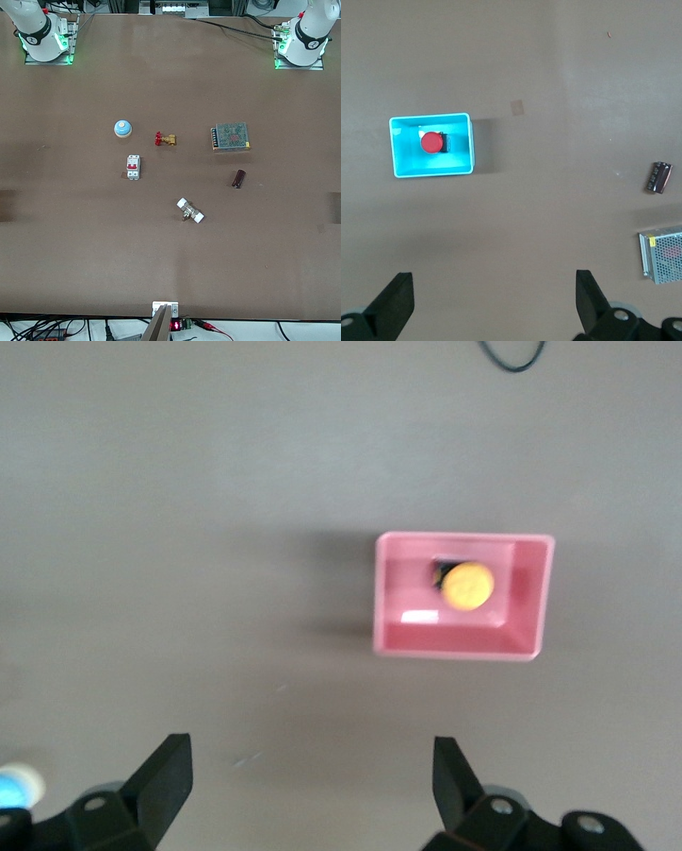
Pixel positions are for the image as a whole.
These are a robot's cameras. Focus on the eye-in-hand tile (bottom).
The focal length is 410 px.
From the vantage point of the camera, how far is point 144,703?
1.564 ft

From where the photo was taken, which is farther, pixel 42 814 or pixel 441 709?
pixel 42 814

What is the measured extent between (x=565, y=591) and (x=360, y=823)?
1.168ft

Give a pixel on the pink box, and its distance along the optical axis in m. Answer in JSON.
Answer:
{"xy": [454, 643], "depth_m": 0.398}

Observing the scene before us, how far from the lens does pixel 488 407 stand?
0.384 m

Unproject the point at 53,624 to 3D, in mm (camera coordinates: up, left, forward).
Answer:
(-31, 328, 462)

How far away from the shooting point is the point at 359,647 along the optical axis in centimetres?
44.5

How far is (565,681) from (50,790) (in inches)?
24.76

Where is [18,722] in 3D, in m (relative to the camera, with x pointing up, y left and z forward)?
(-0.152, 0.393, 0.494)

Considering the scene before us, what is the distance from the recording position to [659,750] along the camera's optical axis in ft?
1.476

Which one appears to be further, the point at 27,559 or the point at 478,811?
the point at 27,559

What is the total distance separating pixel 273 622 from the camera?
445mm

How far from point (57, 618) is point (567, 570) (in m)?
0.554

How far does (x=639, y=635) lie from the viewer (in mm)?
424

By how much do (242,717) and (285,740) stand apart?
5.6 cm

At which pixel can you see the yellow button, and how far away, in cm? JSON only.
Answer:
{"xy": [467, 583], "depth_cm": 33.8}

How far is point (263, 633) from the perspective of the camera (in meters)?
0.448

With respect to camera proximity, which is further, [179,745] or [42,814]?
[42,814]

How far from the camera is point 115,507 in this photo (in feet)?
1.404
